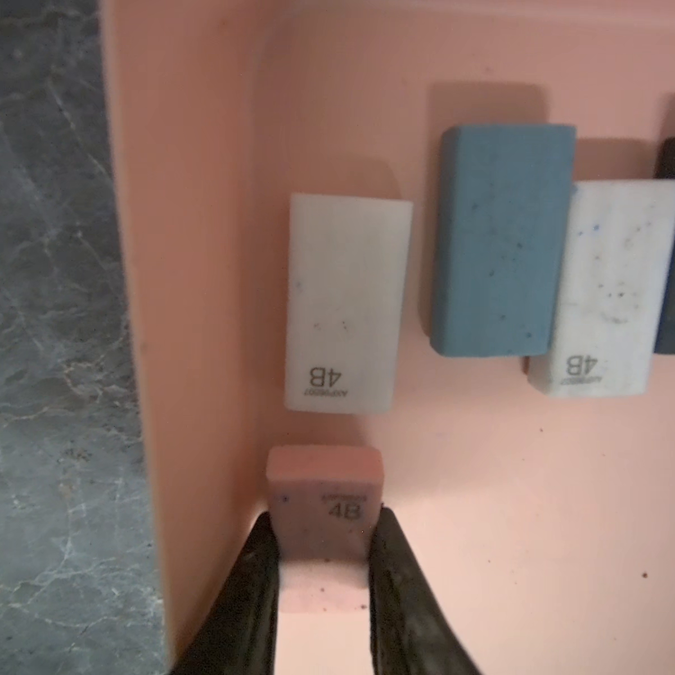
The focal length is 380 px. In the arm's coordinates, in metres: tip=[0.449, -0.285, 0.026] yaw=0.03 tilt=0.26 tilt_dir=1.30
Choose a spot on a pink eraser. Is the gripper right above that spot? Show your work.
Pink eraser: pixel (322, 481)
Where the gripper would land: (326, 536)
Offset right in the image ≈ -0.001 m
Offset up in the image ≈ 0.023 m
Image right, in the arm's axes = (cos(yaw), sin(yaw)) = (cos(0.03), sin(0.03)) = (1.000, 0.030)
Image up, in the arm's axes = (-sin(yaw), cos(yaw)) = (-0.030, 1.000)
Move = offset right * image right + offset up * image up = -0.001 * (1.000, 0.030) + 0.023 * (-0.030, 1.000) = (-0.002, 0.023) m
New position = tip + move = (0.449, -0.285) + (-0.002, 0.023) = (0.447, -0.262) m
Length of the move = sqrt((-0.002)^2 + 0.023^2) = 0.023 m
Lined up (within 0.02 m)? 0.023 >= 0.02, so no
